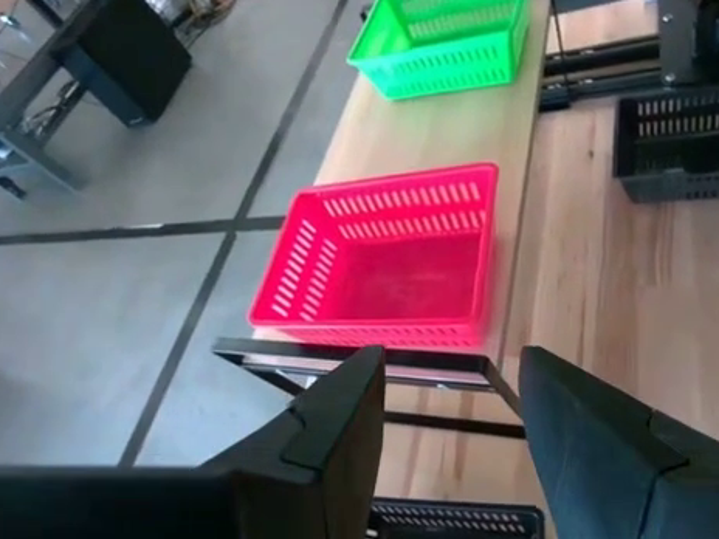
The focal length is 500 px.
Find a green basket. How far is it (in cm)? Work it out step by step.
Pixel: (437, 45)
Endpoints: (352, 50), (521, 50)
Size in pixels = 521 − 352 = 169 px
Actual size ≈ 15.3 cm
Distance = focal length × actual size ÷ size in pixels = 500 × 15.3 ÷ 169 = 45.3 cm
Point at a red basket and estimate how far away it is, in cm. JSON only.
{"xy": [375, 279], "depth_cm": 37.6}
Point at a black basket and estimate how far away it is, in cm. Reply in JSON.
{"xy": [713, 141], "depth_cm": 50.6}
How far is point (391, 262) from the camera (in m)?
0.38
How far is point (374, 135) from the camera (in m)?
0.48
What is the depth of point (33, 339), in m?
2.30
